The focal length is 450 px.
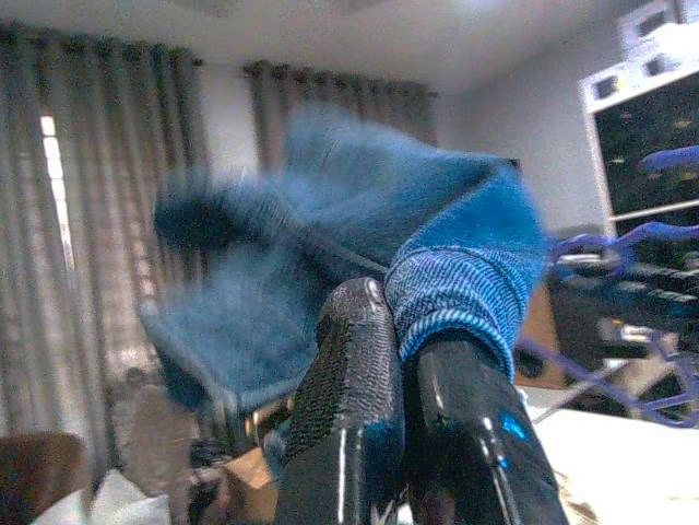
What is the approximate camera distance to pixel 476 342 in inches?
2.62

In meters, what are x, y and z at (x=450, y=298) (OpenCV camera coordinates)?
(0.016, 0.005, 0.072)

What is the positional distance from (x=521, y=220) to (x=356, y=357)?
0.224 ft

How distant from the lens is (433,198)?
0.119m

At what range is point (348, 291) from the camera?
81 millimetres

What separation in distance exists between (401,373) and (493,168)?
7.4 centimetres

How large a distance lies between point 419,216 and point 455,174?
16mm

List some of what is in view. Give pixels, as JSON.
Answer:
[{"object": "blue garment", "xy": [362, 207]}]

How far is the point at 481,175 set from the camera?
0.380 ft

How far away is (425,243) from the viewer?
0.339ft

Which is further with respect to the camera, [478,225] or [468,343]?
[478,225]

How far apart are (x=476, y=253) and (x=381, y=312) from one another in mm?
29

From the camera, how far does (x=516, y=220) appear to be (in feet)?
0.363

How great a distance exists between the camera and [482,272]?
0.270 ft

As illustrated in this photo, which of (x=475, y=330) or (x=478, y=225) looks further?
(x=478, y=225)

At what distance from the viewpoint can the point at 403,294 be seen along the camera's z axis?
7.7 cm

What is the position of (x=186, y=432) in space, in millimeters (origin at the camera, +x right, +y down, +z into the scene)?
(-397, 398, 1058)
